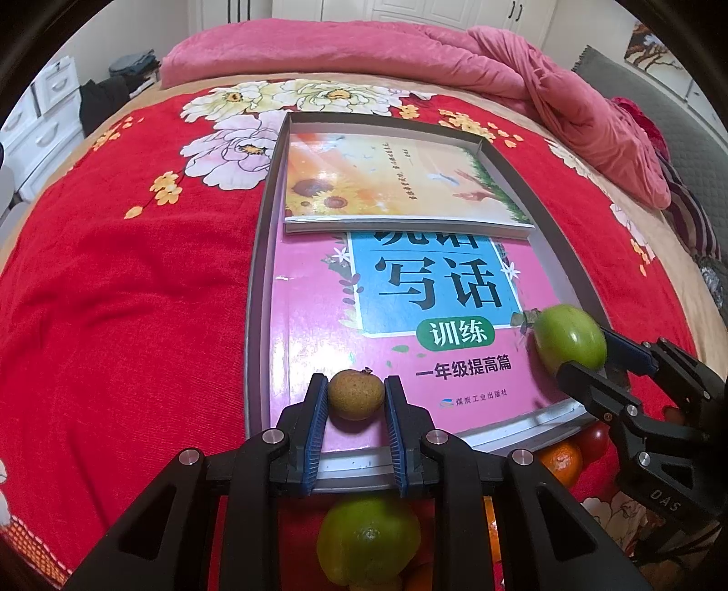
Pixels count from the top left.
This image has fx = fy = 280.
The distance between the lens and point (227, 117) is 246 mm.
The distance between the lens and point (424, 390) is 136 mm.
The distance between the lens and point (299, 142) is 224 mm.
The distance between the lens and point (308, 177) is 196 mm.
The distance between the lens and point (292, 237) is 174 mm.
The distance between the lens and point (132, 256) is 149 mm.
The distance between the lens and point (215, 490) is 62 mm.
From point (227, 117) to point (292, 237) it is 223 mm.
